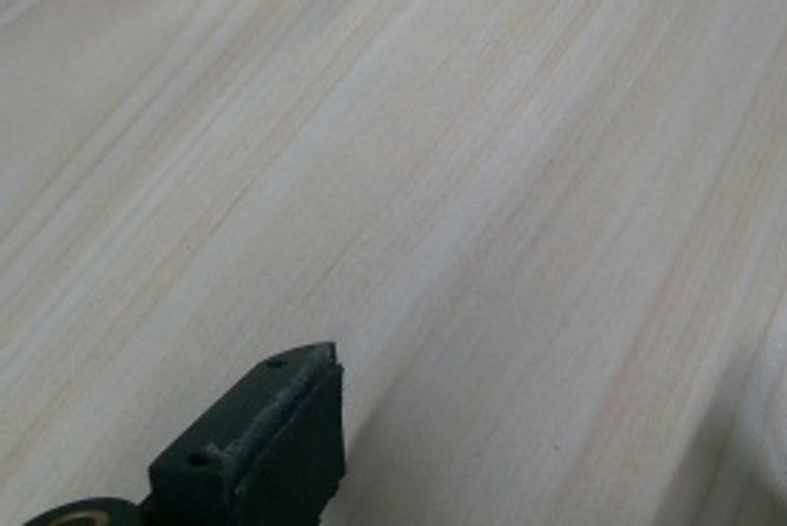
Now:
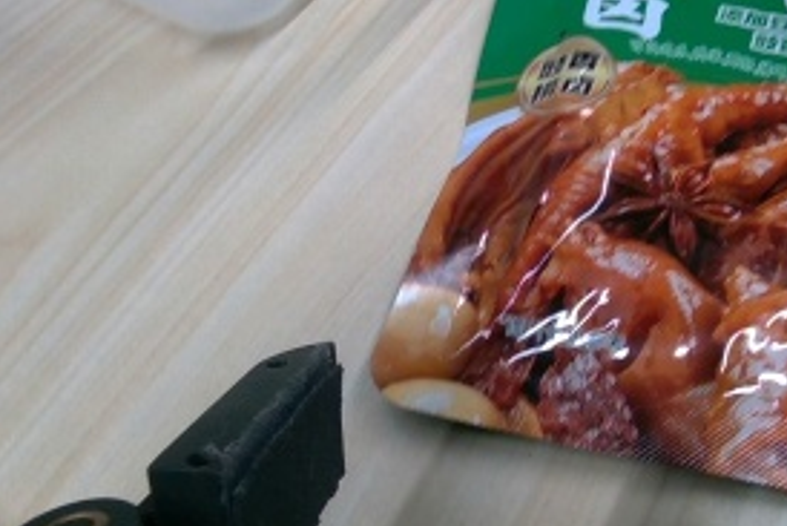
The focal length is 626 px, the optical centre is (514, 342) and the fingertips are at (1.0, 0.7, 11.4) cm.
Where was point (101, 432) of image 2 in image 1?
[51, 421]
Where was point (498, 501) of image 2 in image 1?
[521, 501]
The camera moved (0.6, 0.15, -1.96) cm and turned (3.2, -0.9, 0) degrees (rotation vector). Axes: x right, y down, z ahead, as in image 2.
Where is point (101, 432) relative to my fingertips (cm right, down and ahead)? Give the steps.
Same point in image 1: (51, 421)
Lens distortion: small
With the camera's turn undone = (51, 421) rotated by (-3.2, 0.9, 0) degrees = (62, 456)
Shift in x = 62 - 101 = -39 px
Pixels from centre = 62 - 514 = -452 px
Depth = (focal length · move right - pixels from centre · move ahead) / shift = (626 · 0.6 - (-452) · (-1.96)) / (-39) = (375.6 - 885.92) / (-39) = -510.32 / (-39) = 13.1 cm
Right of the camera = (x - centre x) · depth / focal length = (101 - 514) · 13.1 / 626 = -8.6 cm
Down from the camera = (y - centre y) · depth / focal length = (432 - 342) · 13.1 / 626 = 1.9 cm
From the fingertips = (right, down, depth) - fingertips = (-8.6, 1.9, 13.1) - (1.0, 0.7, 11.4) = (-9.6, 1.2, 1.7) cm
Would closing now pinch that exact spot? no
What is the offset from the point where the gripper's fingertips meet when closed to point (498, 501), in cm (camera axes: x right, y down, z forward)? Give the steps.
Same point in image 1: (521, 501)
Lens distortion: small
With the camera's turn undone = (521, 501) rotated by (-3.2, 0.9, 0) degrees = (531, 539)
Shift in y = 539 - 501 = 38 px
Pixels from centre = 539 - 342 = 197 px
Depth = (focal length · move down - pixels from centre · move ahead) / shift = (626 · 0.15 - 197 · (-1.96)) / 38 = (93.9 - (-386.12)) / 38 = 480.02 / 38 = 12.6 cm
Right of the camera = (x - centre x) · depth / focal length = (498 - 514) · 12.6 / 626 = -0.3 cm
Down from the camera = (y - centre y) · depth / focal length = (501 - 342) · 12.6 / 626 = 3.2 cm
From the fingertips = (right, down, depth) - fingertips = (-0.3, 3.2, 12.6) - (1.0, 0.7, 11.4) = (-1.3, 2.5, 1.2) cm
Would closing now pinch that exact spot? no
